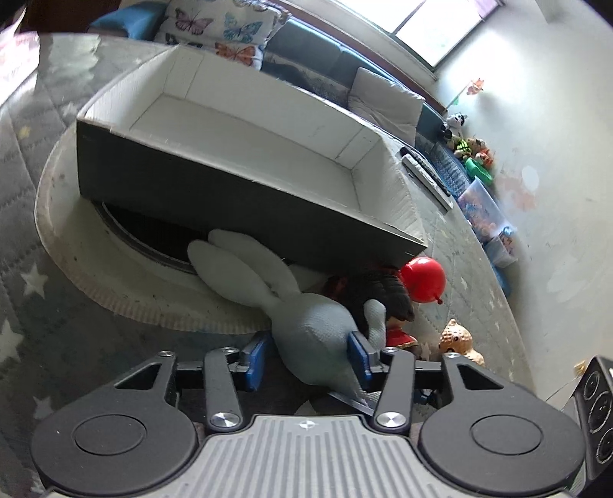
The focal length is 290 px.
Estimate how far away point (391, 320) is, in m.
0.195
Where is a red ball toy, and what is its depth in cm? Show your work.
Location: (422, 275)
Opposite edges: (422, 303), (424, 256)
Apparent span = √((424 − 422)² + (303 − 256)²) = 47 px
True span ≈ 4.7 cm
Distance from the camera = focal length × true span ÷ apparent span = 290 × 4.7 ÷ 47 = 29.0 cm
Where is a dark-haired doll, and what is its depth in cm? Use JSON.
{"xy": [352, 291], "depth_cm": 20.9}
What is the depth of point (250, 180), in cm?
15.5
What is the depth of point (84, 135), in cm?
11.2
